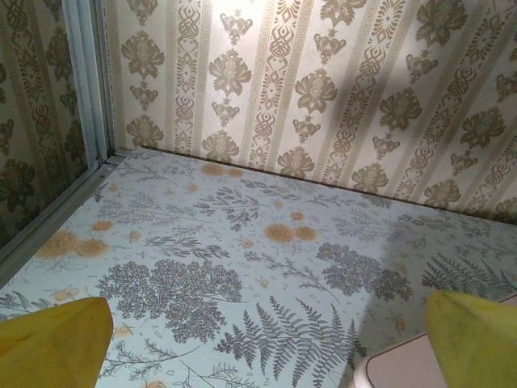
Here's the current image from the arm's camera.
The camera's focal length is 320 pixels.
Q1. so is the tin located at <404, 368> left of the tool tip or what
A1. no

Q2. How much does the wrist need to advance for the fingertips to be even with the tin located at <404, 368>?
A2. 0.082 m

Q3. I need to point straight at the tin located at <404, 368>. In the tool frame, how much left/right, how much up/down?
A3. right by 0.104 m, down by 0.144 m

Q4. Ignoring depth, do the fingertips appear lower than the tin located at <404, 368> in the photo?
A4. no

